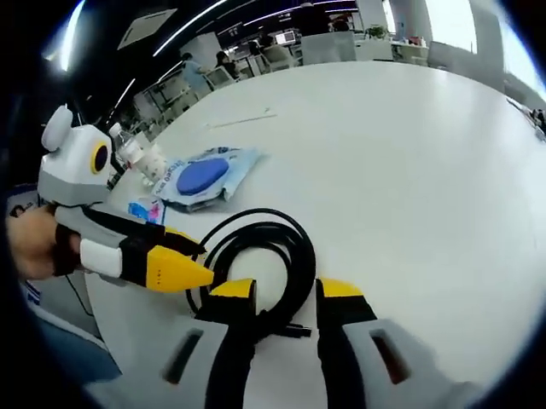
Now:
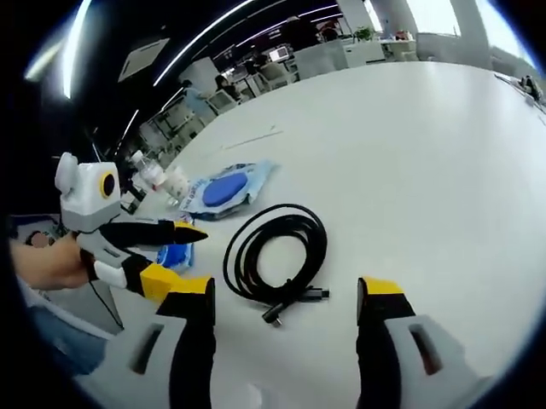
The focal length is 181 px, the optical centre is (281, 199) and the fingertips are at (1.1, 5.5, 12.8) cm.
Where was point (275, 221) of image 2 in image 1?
[253, 228]
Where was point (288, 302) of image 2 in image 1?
[264, 335]
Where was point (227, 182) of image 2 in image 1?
[205, 168]
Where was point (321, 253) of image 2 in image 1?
[308, 281]
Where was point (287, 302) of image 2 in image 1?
[259, 336]
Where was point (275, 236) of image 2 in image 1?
[251, 247]
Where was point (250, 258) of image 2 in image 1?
[219, 270]
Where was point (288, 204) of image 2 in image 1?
[269, 210]
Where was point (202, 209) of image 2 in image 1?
[174, 196]
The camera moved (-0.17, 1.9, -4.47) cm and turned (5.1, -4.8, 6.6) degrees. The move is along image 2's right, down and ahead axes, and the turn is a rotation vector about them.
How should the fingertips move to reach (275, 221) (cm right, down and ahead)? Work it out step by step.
Match in image 1: (253, 228)
Lens distortion: small
Corrected for the turn = (253, 228) rotated by (-5.1, 4.8, -6.6) degrees = (272, 247)
Shift in y = 247 - 221 = 26 px
Pixels from centre = 247 - 199 = 48 px
Depth = (focal length × move down - pixels from centre × move ahead) / shift = (181 × 1.9 - 48 × (-4.47)) / 26 = (343.9 - (-214.56)) / 26 = 558.46 / 26 = 21.5 cm
Right of the camera = (x - centre x) × depth / focal length = (275 - 281) × 21.5 / 181 = -0.7 cm
Down from the camera = (y - centre y) × depth / focal length = (221 - 199) × 21.5 / 181 = 2.6 cm
Offset = (right, down, depth) - fingertips = (-0.7, 2.6, 21.5) - (1.1, 5.5, 12.8) = (-1.8, -2.9, 8.7) cm
Between the fingers? no
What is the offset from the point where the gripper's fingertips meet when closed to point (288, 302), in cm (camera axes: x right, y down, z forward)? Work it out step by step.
Match in image 1: (264, 335)
Lens distortion: too large to triangulate
Depth ≈ 14.0 cm
Right of the camera ≈ 0.6 cm
Down from the camera ≈ 9.1 cm
Offset = (right, down, depth) - fingertips = (0.6, 9.1, 14.0) - (1.1, 5.5, 12.8) = (-0.5, 3.6, 1.2) cm
Between the fingers? no
